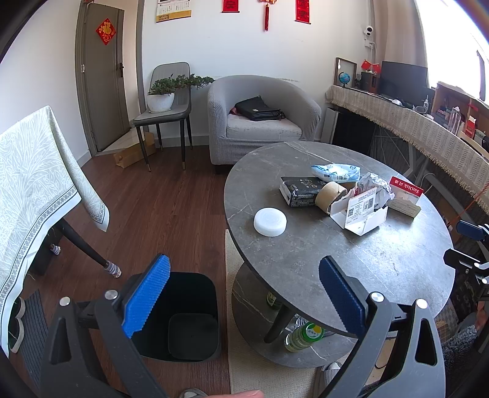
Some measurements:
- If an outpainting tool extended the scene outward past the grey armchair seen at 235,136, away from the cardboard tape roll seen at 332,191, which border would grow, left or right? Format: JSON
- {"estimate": "left"}
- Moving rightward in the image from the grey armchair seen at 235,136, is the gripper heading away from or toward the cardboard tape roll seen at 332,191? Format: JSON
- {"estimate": "toward"}
